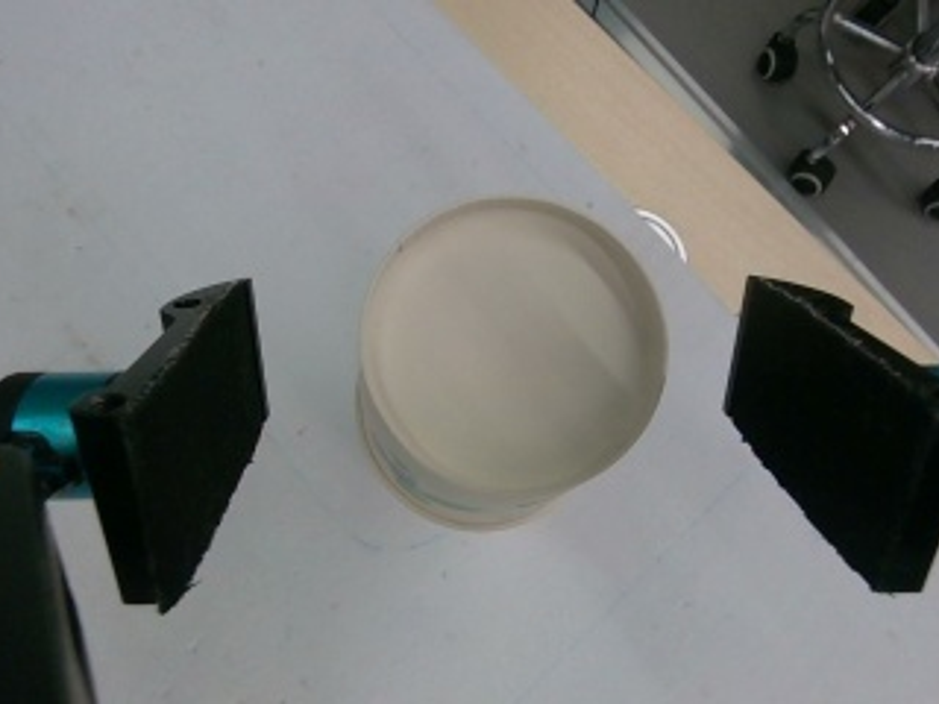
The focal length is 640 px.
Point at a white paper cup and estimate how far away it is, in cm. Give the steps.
Pixel: (512, 330)
Endpoints: (362, 363), (664, 363)
Apparent size = 664 - 362 = 302 px
Actual size ≈ 5.2 cm
Depth = focal length * actual size / apparent size = 640 * 5.2 / 302 = 11.0 cm
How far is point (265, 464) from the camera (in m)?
0.280
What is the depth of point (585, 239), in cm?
11.3
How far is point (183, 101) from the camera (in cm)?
31.9
